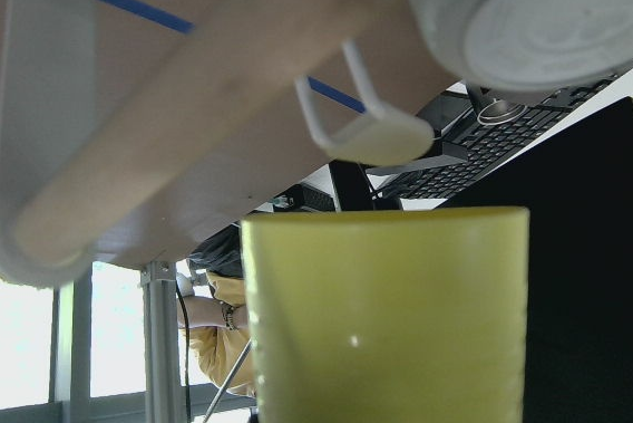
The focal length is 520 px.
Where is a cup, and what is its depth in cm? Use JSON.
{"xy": [388, 314], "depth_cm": 10.2}
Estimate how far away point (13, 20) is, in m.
0.120
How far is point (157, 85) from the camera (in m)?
0.068
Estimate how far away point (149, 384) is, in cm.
57.3
